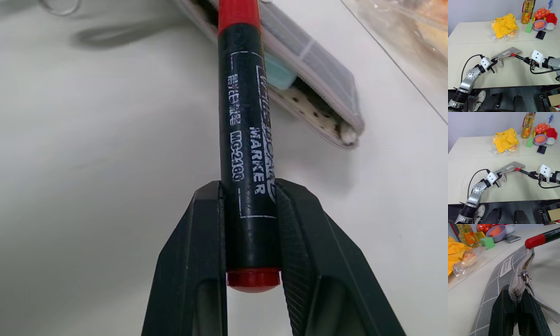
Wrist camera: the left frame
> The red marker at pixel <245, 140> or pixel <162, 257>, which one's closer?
pixel <162, 257>
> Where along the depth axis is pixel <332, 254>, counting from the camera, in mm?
62 millimetres
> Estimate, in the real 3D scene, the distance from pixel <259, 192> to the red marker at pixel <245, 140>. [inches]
0.7 inches
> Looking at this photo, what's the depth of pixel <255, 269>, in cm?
7.8 centimetres
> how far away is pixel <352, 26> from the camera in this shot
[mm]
303 millimetres
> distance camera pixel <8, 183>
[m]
0.143 metres
